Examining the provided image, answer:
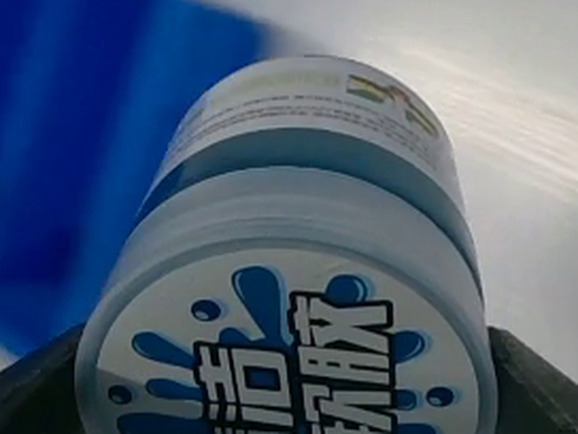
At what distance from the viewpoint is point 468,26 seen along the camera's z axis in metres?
0.393

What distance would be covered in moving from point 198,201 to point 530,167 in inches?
11.14

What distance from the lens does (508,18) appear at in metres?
0.383

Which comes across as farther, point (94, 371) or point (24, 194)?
point (24, 194)

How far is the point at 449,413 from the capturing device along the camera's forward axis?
11.9cm

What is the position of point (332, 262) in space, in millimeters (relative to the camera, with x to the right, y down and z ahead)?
(6, 6, 107)

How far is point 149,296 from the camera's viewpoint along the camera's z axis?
0.113 metres

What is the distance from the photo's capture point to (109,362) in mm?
120

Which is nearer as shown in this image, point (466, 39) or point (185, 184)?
point (185, 184)

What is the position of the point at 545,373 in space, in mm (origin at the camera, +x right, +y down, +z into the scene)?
(37, 22, 117)

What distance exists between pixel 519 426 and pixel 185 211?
0.180ft

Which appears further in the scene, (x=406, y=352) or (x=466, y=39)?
(x=466, y=39)

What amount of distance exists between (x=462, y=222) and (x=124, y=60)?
37.6cm

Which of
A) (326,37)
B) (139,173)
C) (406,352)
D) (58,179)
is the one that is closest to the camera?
(406,352)

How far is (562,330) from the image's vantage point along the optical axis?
366 millimetres

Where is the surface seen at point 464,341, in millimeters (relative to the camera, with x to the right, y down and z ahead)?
(24, 17, 113)

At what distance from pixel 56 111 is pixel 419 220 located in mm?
415

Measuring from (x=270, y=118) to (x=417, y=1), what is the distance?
0.949 ft

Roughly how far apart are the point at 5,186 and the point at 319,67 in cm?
39.2

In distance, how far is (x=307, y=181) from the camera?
0.121m

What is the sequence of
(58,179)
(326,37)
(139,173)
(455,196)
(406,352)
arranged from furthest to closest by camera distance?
(58,179), (326,37), (139,173), (455,196), (406,352)

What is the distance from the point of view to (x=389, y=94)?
15.4cm

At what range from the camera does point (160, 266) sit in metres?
0.111
